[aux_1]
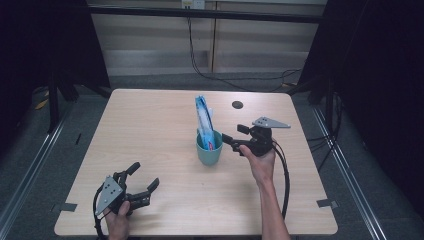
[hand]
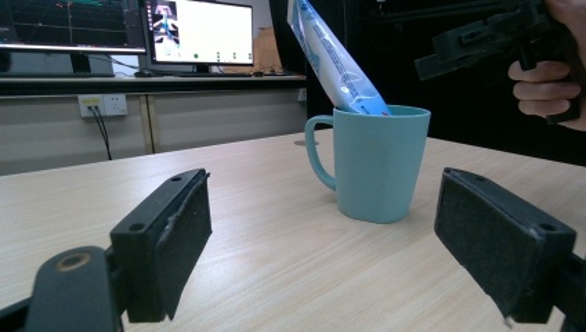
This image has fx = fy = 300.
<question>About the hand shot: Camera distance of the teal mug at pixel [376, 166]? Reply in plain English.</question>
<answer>The depth is 26.0 cm.</answer>
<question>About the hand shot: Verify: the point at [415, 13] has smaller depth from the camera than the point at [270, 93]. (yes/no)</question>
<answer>yes</answer>
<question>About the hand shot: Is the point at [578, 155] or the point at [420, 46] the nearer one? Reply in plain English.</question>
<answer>the point at [578, 155]</answer>
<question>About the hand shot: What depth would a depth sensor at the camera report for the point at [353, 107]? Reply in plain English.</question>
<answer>Somewhere near 28.7 cm.</answer>
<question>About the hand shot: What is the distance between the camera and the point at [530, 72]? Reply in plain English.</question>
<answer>Roughly 28.4 cm.</answer>
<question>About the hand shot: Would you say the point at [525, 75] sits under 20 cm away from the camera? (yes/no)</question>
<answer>no</answer>
